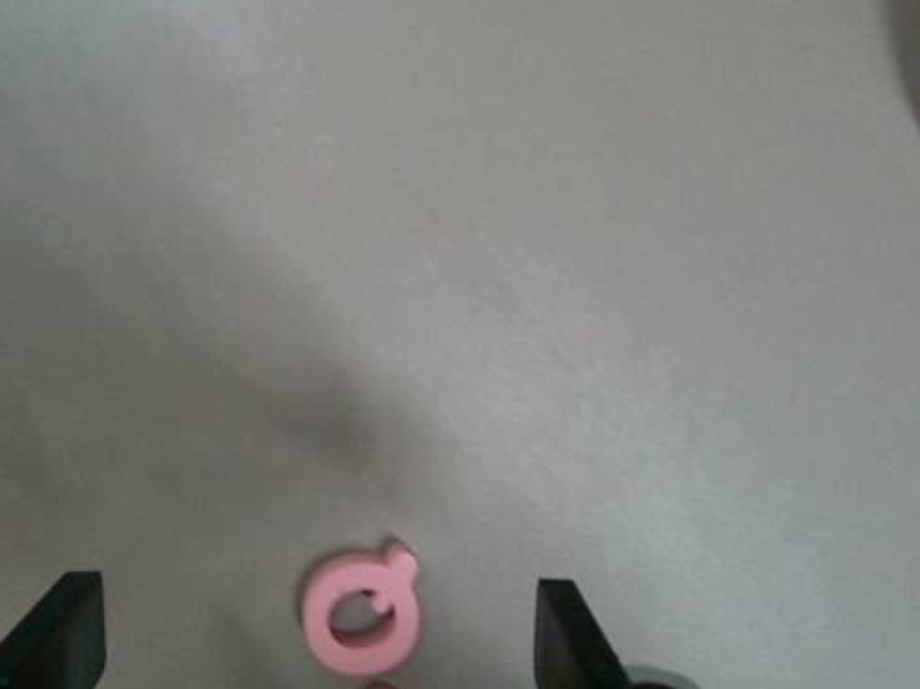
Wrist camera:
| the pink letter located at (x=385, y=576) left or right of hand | right |
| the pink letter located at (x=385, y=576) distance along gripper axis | 3 centimetres |
